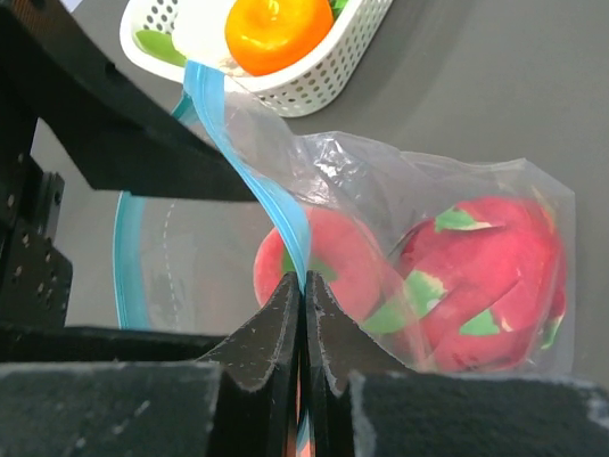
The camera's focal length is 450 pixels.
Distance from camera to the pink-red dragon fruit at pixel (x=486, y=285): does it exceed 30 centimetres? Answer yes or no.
no

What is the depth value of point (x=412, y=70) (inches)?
approx. 16 inches

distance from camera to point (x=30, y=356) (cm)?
approx. 10 centimetres

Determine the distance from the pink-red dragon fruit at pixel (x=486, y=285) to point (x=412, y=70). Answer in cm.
approx. 24 centimetres

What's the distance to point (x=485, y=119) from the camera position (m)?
approx. 0.36 metres

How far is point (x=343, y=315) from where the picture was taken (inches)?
approx. 4 inches

